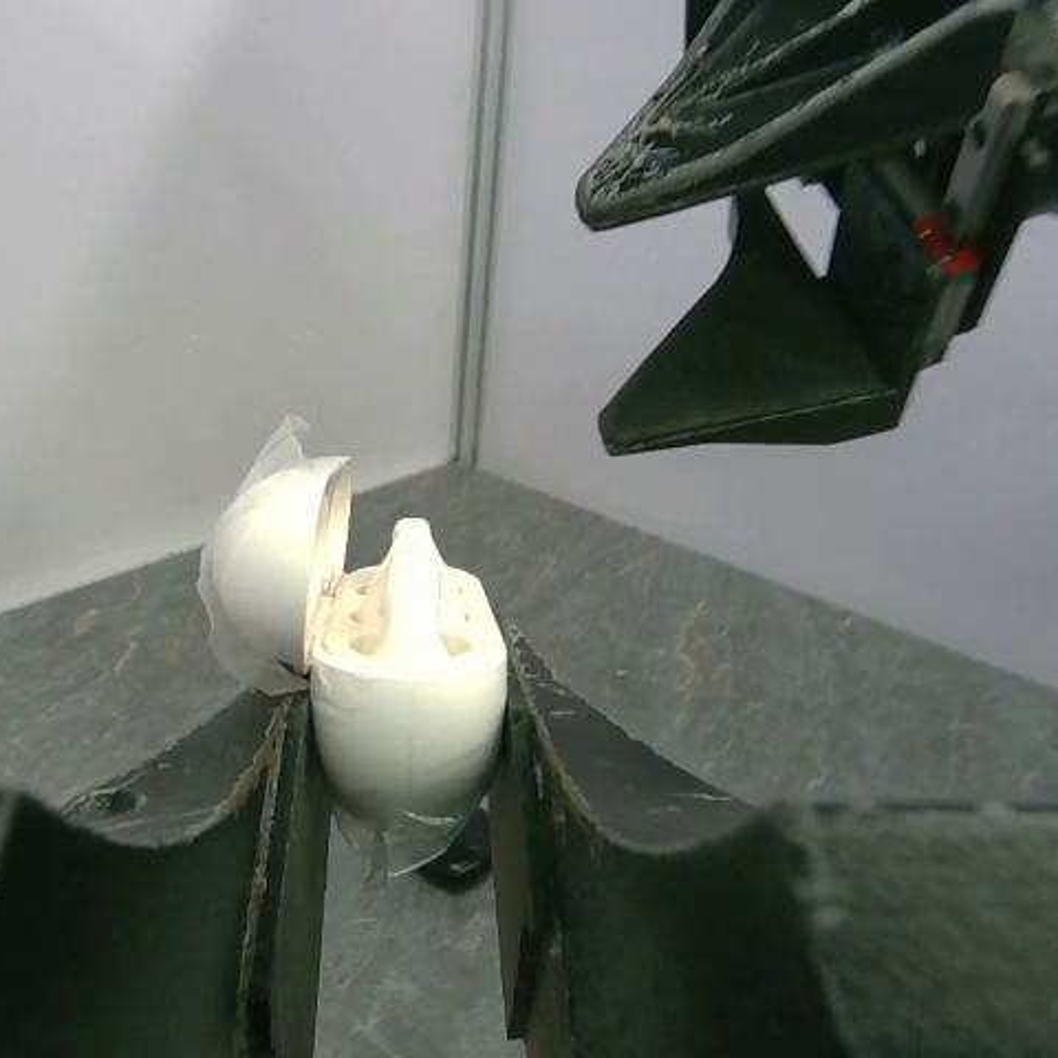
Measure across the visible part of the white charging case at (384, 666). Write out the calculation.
Real size ≈ 4.7 cm
Endpoints: (233, 501), (488, 779)
Apparent size = √((488 - 233)² + (779 - 501)²) = 377 px
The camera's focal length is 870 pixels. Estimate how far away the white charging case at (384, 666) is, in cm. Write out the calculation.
Distance from the camera = focal length × real size / apparent size = 870 × 4.7 / 377 = 10.8 cm
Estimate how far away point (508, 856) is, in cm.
10.1
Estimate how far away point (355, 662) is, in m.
0.100
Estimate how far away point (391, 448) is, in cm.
99.3
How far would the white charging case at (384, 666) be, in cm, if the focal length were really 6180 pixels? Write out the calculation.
Distance from the camera = focal length × real size / apparent size = 6180 × 4.7 / 377 = 77.0 cm
